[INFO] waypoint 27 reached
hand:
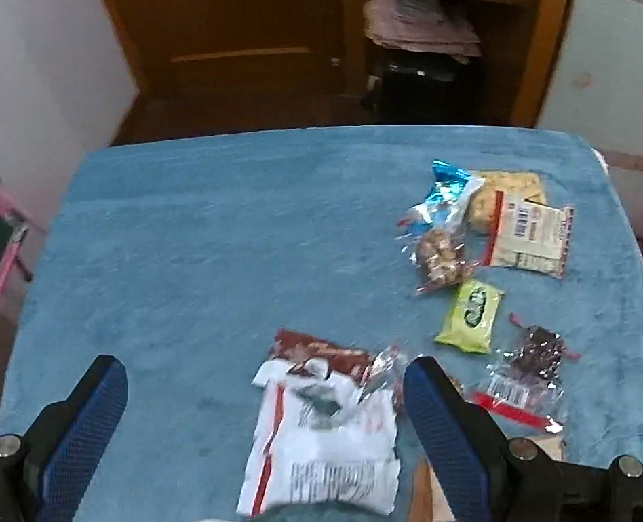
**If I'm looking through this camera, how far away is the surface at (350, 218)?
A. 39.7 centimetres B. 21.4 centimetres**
A.

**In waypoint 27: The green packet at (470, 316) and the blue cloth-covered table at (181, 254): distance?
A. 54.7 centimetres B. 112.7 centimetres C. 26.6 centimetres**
C.

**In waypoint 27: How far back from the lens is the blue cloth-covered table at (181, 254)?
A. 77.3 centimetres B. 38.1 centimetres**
B.

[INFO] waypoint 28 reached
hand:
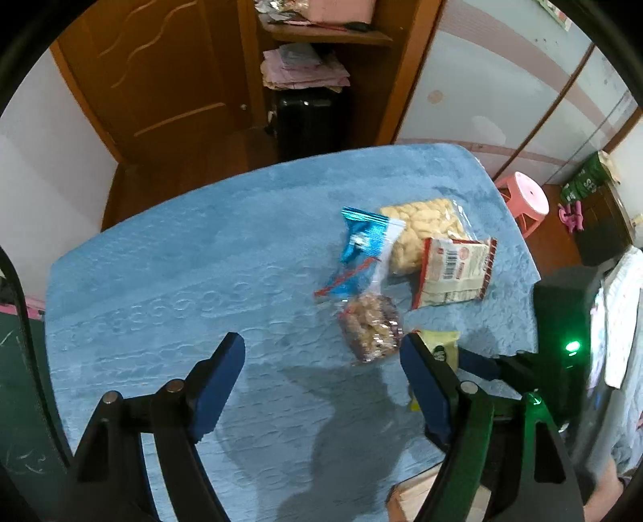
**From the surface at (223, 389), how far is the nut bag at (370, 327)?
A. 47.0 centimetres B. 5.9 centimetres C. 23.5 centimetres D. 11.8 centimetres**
D.

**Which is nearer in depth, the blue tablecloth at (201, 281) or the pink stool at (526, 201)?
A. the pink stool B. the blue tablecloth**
B.

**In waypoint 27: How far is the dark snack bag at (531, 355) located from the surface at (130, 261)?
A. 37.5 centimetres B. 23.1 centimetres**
A.

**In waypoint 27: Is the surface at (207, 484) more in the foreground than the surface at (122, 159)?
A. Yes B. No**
A.

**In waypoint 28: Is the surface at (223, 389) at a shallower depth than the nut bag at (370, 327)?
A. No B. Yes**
B.

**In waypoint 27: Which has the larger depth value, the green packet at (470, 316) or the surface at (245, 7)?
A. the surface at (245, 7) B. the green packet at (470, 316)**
A.

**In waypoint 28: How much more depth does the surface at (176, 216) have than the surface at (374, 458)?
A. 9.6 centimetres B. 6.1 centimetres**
B.

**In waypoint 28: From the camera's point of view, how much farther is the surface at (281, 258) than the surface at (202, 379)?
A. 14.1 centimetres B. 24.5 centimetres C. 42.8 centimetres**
A.

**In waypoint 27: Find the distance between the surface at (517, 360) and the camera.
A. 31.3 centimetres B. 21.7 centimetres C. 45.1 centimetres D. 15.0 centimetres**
A.

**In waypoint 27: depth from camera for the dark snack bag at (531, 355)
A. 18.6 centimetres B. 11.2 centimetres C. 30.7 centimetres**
C.

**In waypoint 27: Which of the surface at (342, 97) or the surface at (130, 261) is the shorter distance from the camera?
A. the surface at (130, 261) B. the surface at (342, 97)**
A.

